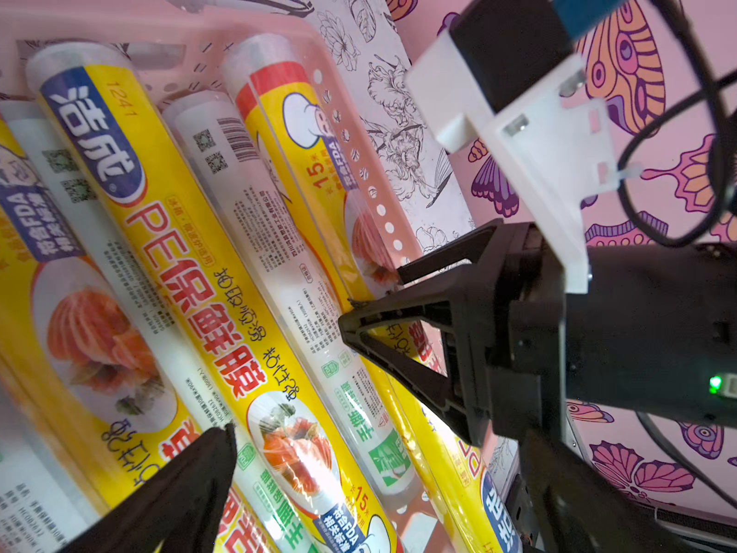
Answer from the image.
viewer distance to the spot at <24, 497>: 12cm.
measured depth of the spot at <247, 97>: 16cm.
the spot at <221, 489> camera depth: 9cm.
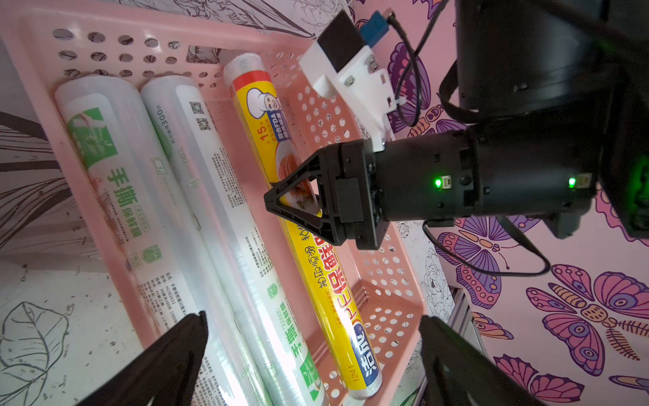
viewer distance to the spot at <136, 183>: 15cm.
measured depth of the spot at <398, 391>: 34cm.
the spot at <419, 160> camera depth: 14cm.
